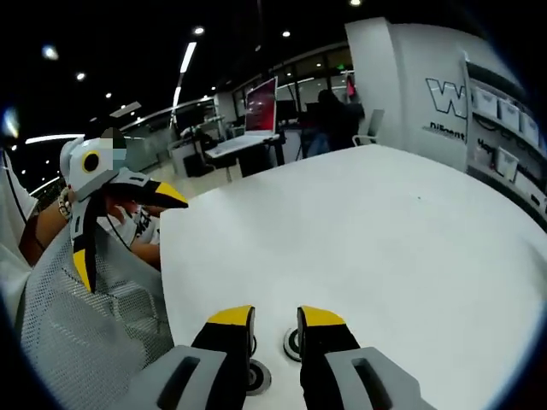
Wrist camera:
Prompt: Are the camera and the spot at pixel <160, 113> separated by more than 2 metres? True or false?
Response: True.

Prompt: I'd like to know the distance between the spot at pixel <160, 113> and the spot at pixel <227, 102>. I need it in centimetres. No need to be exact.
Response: Roughly 194 centimetres.

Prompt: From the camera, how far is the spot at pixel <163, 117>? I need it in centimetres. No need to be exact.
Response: Roughly 351 centimetres.

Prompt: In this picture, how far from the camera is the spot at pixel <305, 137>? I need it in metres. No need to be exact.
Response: Roughly 1.87 metres.

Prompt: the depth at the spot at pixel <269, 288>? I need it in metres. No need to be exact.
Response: Roughly 0.24 metres.

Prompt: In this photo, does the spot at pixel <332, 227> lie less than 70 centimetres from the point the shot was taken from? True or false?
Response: True.

